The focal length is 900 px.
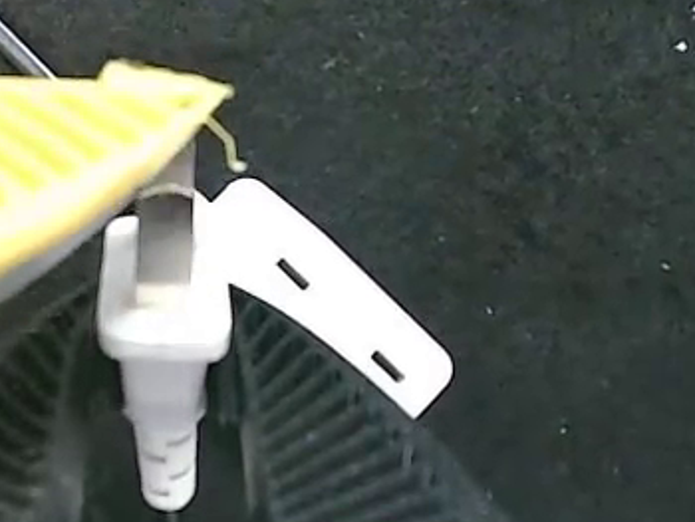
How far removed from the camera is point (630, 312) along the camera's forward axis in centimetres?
18.2

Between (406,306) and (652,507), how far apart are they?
5.8cm

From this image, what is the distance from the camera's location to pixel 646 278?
18.3 cm

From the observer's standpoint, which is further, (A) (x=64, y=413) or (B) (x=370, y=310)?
(B) (x=370, y=310)

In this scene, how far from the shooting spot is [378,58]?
0.175 meters

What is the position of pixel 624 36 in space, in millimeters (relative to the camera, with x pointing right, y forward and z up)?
(54, 185, 45)

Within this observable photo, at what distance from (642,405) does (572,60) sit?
2.65 inches

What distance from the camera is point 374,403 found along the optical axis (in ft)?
0.333

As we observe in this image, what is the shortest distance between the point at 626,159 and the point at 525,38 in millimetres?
31

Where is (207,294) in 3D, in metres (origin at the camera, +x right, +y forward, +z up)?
(-0.017, 0.109, -0.004)

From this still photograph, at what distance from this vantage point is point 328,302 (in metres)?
0.152

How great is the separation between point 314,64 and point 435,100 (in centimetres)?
2.5

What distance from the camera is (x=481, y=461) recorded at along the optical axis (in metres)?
0.175

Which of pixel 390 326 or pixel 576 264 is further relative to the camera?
pixel 576 264

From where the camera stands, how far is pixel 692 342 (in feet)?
0.604

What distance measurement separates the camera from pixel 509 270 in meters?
0.178

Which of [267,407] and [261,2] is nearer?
[267,407]

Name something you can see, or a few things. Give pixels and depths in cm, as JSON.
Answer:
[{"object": "plug", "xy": [153, 348], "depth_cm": 10.4}, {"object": "flat socket", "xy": [332, 306], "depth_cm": 15.2}]
